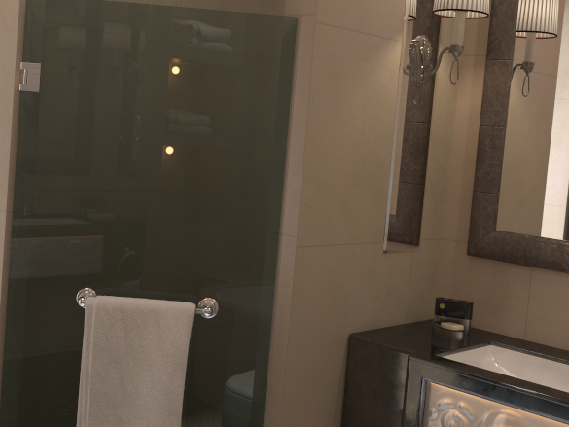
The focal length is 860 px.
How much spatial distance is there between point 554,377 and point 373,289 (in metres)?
0.60

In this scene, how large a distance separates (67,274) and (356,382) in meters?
3.32

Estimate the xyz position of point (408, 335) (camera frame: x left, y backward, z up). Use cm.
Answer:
(-39, -275, -38)

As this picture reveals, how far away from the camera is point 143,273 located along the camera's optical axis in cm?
561

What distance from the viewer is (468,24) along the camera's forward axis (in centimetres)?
296

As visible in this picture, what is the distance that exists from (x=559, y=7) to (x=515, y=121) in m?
0.38

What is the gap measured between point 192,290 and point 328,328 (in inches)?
121

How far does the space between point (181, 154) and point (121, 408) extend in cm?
343

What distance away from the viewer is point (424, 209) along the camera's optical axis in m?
2.93

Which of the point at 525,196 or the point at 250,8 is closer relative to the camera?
the point at 525,196

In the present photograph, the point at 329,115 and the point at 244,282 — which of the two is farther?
the point at 244,282

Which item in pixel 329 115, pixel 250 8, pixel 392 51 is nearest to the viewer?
pixel 329 115

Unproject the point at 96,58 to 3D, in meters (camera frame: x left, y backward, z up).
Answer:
(1.27, -5.80, 1.05)

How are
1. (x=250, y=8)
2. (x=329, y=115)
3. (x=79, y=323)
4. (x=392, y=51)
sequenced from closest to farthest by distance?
(x=329, y=115), (x=392, y=51), (x=250, y=8), (x=79, y=323)

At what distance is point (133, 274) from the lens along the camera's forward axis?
5.60m

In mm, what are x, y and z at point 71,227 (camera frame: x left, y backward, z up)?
(1395, -5626, -89)

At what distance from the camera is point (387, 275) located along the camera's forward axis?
2.82m

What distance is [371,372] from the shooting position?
2.64 metres

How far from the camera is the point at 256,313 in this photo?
18.2ft

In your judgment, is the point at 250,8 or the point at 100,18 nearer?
the point at 250,8

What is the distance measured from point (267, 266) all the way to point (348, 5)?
258 cm

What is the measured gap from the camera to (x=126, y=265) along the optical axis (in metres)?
5.61

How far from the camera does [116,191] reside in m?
5.68
